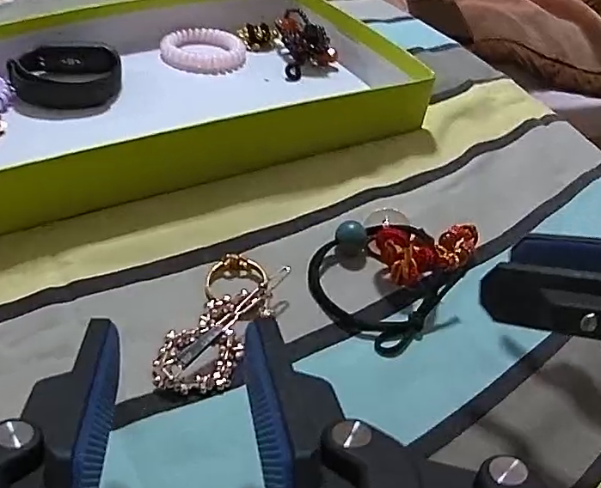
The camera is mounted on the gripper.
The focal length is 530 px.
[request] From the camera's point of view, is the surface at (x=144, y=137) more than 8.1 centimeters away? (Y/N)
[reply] Y
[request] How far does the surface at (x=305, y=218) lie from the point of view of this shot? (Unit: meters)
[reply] about 0.225 meters
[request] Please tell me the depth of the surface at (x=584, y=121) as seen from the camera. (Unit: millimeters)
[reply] about 622 millimeters
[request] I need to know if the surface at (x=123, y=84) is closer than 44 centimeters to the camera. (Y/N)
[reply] Y
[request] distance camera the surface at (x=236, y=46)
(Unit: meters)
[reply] about 0.313 meters
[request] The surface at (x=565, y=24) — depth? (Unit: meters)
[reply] about 0.667 meters
